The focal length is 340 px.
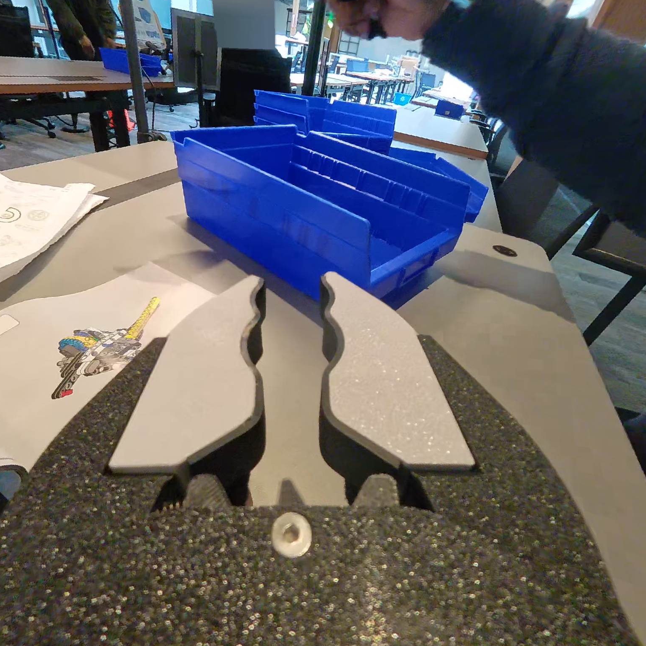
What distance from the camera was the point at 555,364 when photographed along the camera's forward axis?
0.338 meters

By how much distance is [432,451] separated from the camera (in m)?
0.069

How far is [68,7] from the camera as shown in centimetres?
247.5

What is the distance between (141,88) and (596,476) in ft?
2.823

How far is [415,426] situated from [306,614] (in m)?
0.039

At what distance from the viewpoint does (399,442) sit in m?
0.070

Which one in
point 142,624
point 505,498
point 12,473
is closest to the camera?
point 142,624

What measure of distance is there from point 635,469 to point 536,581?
289mm

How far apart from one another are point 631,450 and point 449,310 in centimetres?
17.1

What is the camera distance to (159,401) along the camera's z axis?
74 mm

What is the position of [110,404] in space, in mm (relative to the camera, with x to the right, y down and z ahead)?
(-47, 18, 72)

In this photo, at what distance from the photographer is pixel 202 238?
15.43 inches

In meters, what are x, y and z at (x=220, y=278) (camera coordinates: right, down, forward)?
(-0.107, -0.046, 0.336)

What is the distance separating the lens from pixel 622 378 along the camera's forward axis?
1.759 metres

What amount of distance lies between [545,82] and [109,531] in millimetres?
410

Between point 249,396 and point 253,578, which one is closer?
point 253,578

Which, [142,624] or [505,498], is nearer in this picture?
[142,624]

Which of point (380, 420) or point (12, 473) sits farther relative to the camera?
point (12, 473)

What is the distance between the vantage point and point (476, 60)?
310mm

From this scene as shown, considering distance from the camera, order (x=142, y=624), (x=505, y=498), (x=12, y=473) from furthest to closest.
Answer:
(x=12, y=473) → (x=505, y=498) → (x=142, y=624)

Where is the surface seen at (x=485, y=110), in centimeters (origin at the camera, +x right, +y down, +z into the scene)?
(16.1, -21.6, 34.6)

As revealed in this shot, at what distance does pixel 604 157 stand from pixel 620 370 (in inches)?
76.30

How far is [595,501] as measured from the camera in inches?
9.26
